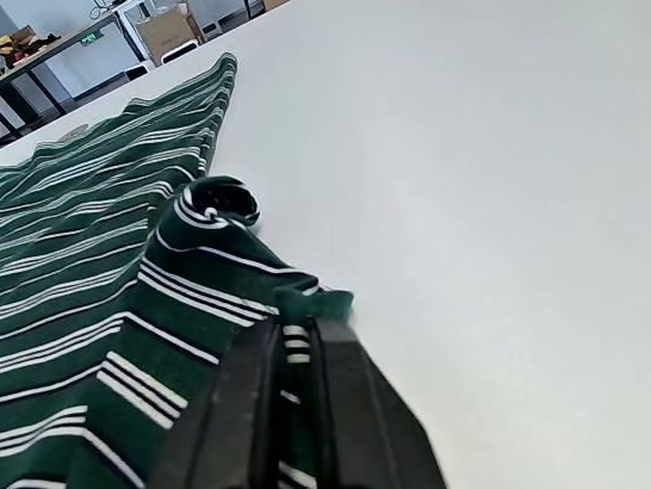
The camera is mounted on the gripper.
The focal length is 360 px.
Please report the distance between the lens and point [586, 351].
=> 9.2 cm.
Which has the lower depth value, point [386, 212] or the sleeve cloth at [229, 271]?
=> The sleeve cloth at [229, 271].
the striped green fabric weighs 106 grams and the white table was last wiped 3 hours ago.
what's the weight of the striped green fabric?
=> the striped green fabric weighs 106 grams.
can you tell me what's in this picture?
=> a dark green cloth with white stripes is lying on a white surface, with black gripper fingers holding a bit of it and a desk and cardboard box in the background.
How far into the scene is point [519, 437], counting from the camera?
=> 8.3 cm.
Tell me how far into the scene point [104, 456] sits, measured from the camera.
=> 9.6 cm.
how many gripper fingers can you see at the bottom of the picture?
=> two
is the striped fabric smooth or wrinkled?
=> wrinkled and bunched up
